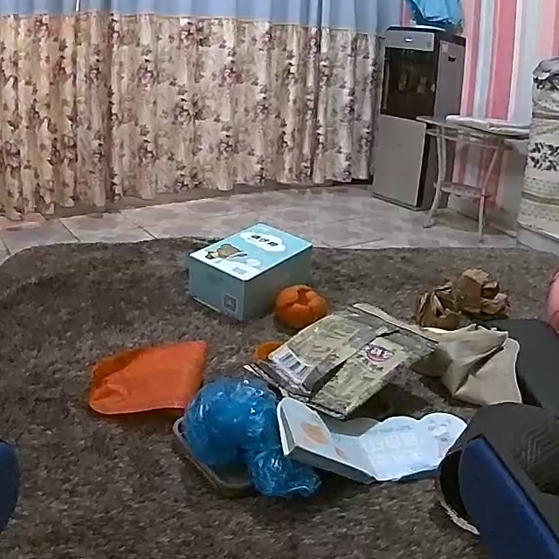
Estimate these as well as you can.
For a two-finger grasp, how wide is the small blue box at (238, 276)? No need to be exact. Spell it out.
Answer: one hundred twenty-five millimetres
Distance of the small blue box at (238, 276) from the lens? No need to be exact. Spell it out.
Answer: four hundred eighty-five millimetres
